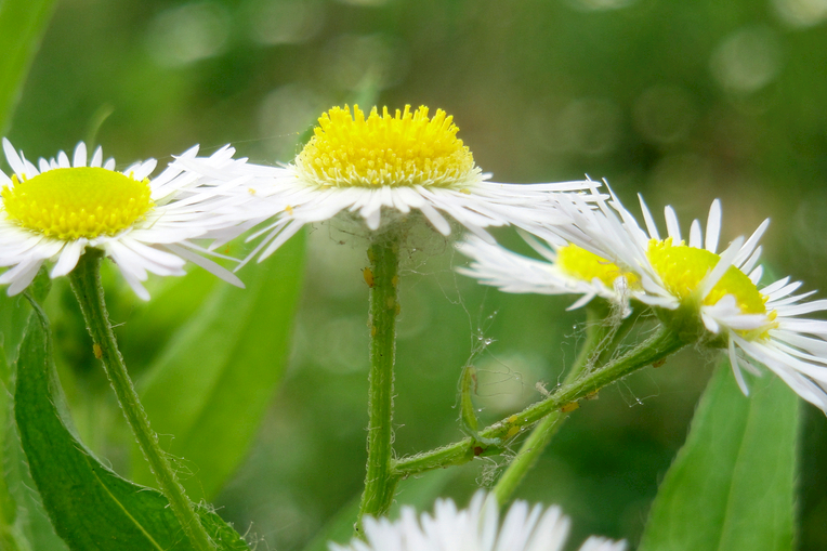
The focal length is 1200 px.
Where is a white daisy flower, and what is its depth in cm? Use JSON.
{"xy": [390, 179], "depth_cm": 5.8}
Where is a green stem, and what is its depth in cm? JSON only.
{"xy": [156, 455], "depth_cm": 5.1}
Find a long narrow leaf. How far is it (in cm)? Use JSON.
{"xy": [129, 515], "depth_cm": 5.3}
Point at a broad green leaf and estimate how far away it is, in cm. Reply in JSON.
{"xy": [722, 535], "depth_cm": 7.2}
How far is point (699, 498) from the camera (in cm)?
7.3
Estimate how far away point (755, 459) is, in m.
0.072
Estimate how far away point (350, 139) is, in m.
0.059
